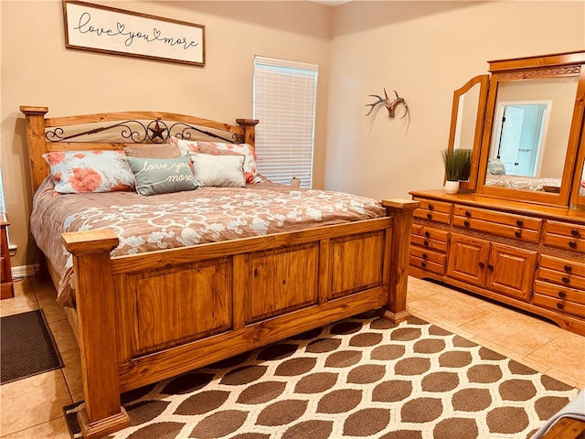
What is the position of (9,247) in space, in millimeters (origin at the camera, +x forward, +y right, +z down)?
(3295, -2305, 227)

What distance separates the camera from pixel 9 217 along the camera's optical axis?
3.29 m

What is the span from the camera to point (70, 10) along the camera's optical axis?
326 centimetres

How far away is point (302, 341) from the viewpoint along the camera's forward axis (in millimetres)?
2445

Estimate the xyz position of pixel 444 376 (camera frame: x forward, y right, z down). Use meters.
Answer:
(2.12, 0.80, 0.82)

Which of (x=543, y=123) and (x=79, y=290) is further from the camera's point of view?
(x=543, y=123)

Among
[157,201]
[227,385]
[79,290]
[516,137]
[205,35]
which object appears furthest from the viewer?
[205,35]

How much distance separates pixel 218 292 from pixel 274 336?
46 centimetres

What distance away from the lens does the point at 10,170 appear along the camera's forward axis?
10.6ft

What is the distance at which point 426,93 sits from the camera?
388 centimetres

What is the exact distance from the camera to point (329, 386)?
201cm

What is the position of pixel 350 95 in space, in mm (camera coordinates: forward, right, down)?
(4684, 672, -1435)

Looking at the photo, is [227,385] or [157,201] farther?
[157,201]

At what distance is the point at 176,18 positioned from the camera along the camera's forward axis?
377 cm

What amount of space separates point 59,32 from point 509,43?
11.9 feet

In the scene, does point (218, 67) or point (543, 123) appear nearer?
point (543, 123)

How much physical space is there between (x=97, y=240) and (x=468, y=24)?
3.48 meters

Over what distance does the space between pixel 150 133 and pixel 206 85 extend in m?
0.76

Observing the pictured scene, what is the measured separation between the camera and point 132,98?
368 centimetres

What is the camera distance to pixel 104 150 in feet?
11.3

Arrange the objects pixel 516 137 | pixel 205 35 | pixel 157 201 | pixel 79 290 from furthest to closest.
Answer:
1. pixel 205 35
2. pixel 516 137
3. pixel 157 201
4. pixel 79 290

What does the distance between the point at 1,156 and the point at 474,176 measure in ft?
12.6

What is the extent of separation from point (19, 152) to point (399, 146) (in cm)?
344
